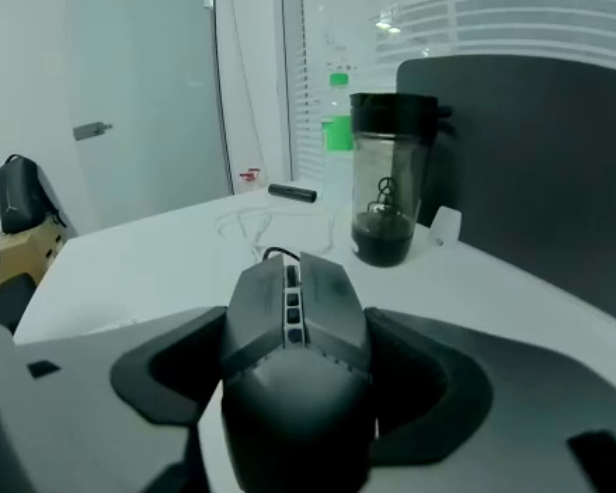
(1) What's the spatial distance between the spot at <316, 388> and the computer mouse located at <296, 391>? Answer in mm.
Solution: 9
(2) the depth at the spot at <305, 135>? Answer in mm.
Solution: 541
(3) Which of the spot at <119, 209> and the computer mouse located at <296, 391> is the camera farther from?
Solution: spot at <119, 209>
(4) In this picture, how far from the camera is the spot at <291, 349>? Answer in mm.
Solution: 97
